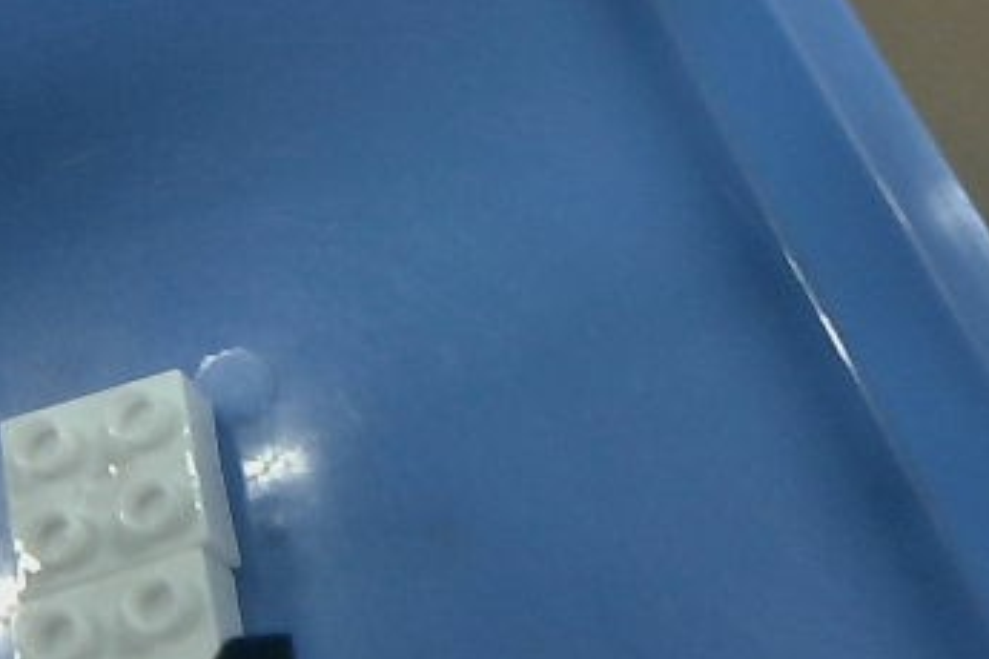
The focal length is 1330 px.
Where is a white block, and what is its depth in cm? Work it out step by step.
Position in the image: (116, 482)
Edge pixels: (9, 499), (219, 466)
Size in the image = √((219 - 9)² + (499 - 466)²) = 213 px
Actual size ≈ 3.4 cm
Distance = focal length × actual size / size in the image = 1330 × 3.4 / 213 = 21.2 cm
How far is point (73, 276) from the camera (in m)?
0.27
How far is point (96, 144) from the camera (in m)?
0.28
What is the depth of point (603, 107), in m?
0.28
